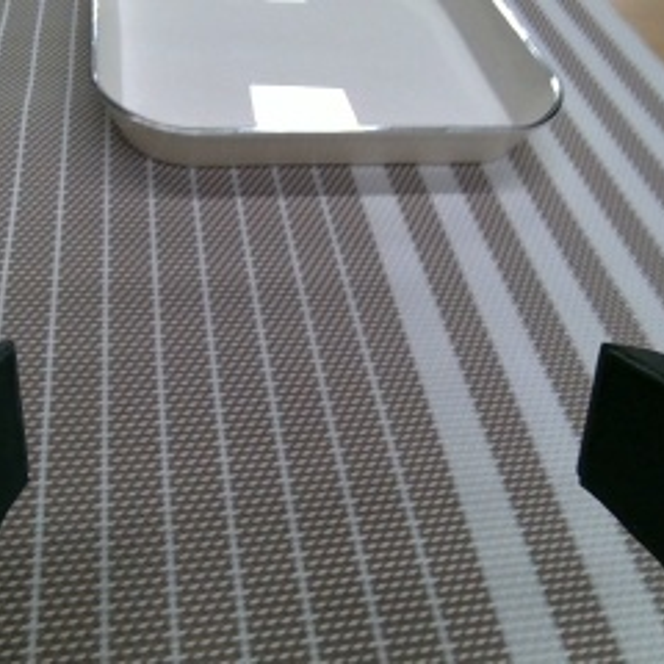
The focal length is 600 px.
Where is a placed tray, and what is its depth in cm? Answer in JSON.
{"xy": [314, 76], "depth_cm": 21.5}
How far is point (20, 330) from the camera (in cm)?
14.3
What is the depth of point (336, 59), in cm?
22.2
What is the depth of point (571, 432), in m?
0.142
